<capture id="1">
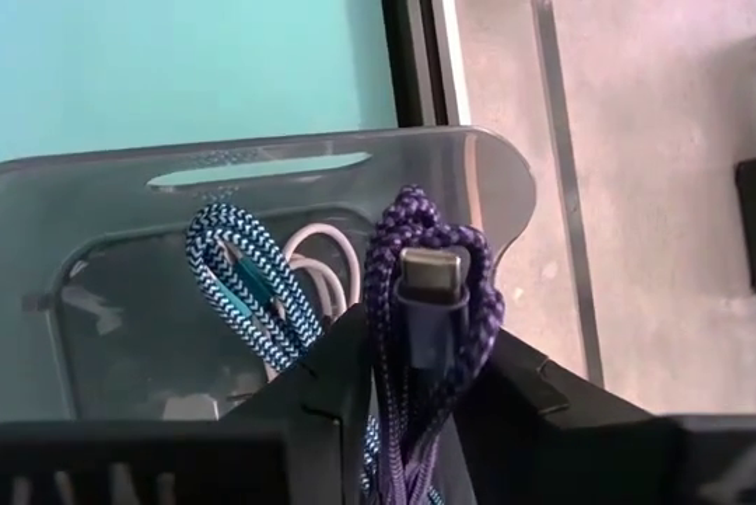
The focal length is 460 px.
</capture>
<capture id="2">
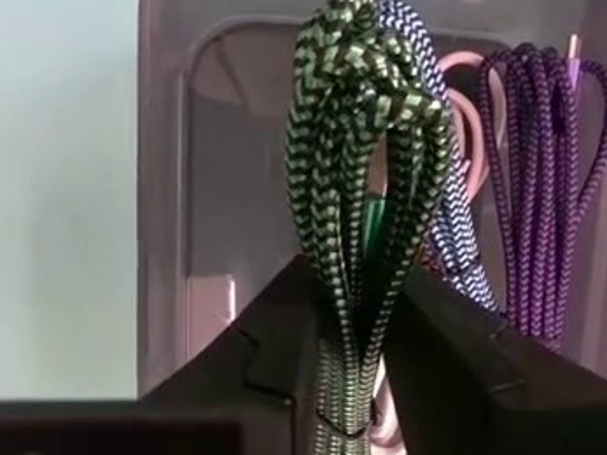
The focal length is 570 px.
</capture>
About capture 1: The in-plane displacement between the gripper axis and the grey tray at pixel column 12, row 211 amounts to 74 mm left and 35 mm up.
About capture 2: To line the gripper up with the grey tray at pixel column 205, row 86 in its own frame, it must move 25 mm up.
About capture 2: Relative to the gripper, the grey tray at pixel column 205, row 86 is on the left.
